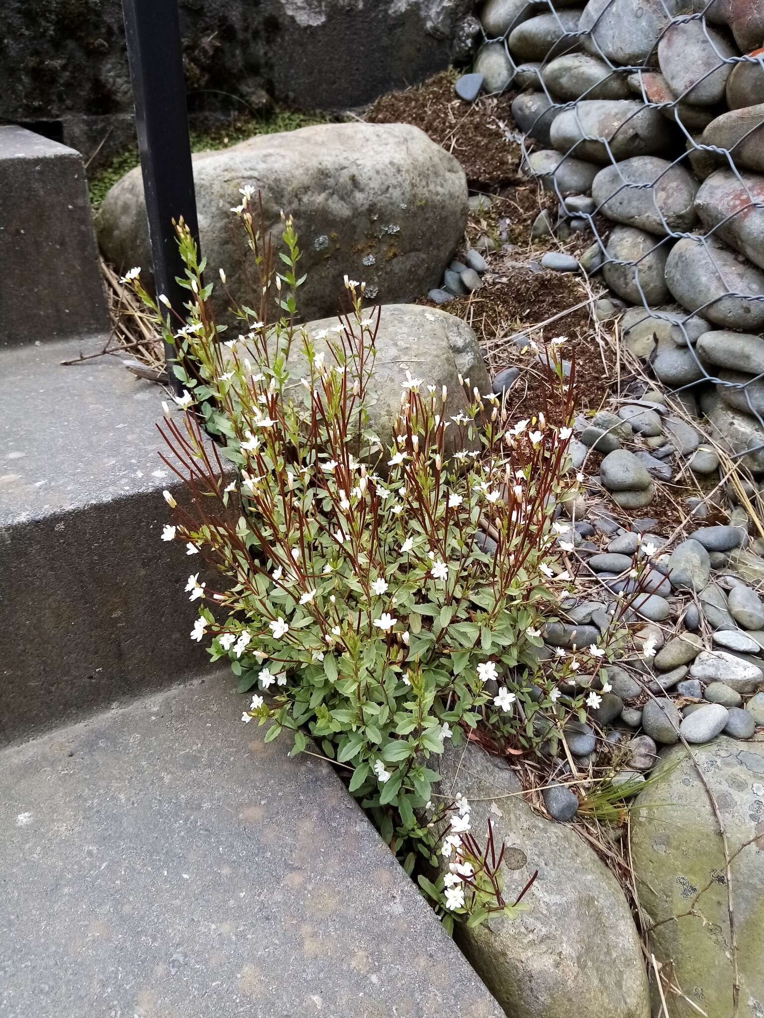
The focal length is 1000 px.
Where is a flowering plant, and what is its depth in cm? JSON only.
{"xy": [365, 545], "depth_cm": 79.4}
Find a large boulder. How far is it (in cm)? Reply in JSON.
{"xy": [329, 203], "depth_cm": 112.4}
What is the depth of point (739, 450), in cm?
109.1
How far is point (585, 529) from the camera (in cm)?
100.6
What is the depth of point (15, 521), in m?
0.779
